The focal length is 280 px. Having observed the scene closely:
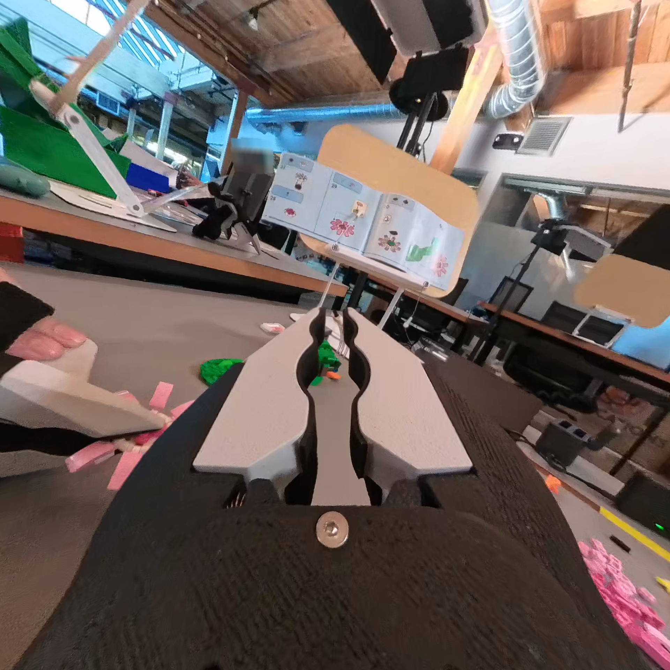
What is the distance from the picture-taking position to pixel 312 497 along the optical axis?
0.21 m

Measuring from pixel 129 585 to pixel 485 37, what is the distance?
12.135 ft

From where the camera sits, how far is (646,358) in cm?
267.1

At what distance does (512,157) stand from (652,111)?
1.15 metres

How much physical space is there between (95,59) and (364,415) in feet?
1.85

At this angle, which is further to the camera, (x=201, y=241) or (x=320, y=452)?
(x=201, y=241)

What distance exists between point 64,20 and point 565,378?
8.06 meters

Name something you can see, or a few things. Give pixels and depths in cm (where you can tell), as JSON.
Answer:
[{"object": "flower", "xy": [123, 467]}, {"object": "instruction booklet", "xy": [362, 224], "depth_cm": 52.1}, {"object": "small green build", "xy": [328, 357], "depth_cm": 35.2}]

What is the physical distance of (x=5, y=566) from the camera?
118 millimetres

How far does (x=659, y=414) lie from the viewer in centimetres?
170.3

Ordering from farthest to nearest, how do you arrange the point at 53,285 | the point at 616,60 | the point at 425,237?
the point at 616,60 > the point at 425,237 > the point at 53,285

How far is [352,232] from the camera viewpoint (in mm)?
518

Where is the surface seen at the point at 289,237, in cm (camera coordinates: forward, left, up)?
(339.6, 55.4, 117.8)

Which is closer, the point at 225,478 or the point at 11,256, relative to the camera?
the point at 225,478

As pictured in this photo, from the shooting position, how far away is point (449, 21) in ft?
1.82

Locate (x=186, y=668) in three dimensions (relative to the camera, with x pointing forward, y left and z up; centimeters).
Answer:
(3.7, 1.9, -4.4)

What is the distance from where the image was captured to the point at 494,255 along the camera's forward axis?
3703 millimetres

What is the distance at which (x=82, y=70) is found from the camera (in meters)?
0.35
